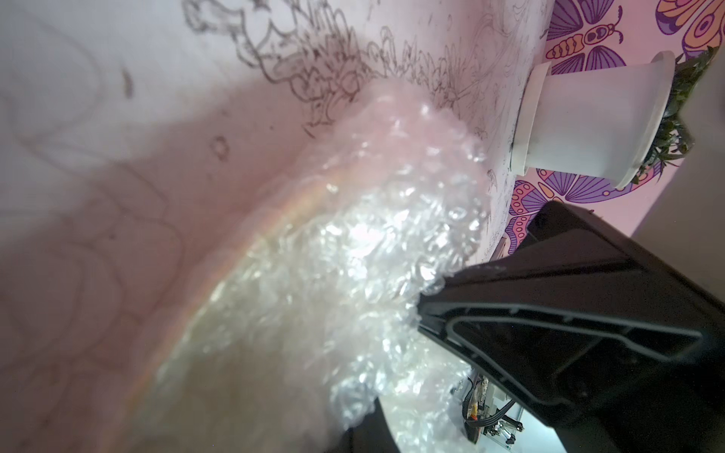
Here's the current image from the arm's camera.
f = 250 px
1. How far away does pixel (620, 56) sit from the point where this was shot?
17.1 in.
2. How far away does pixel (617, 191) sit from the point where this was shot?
18.6 in.
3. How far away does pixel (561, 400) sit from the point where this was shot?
3.9 in.
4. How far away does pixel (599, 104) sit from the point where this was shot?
12.7 in.
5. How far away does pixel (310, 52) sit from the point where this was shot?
2.4 in.
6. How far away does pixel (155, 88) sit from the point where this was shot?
1.6 in.
